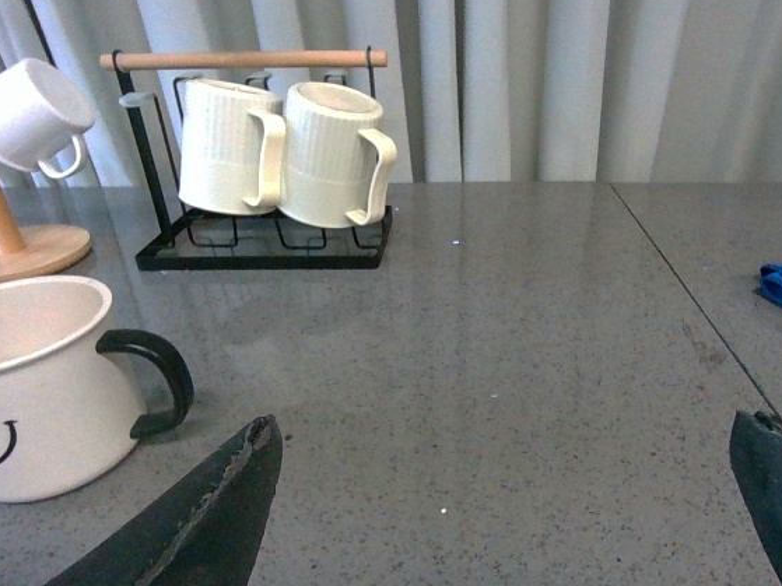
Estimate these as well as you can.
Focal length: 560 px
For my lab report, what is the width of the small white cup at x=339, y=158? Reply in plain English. Just about 8.7 centimetres.
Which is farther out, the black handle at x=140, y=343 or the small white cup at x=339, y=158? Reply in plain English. The small white cup is the more distant one.
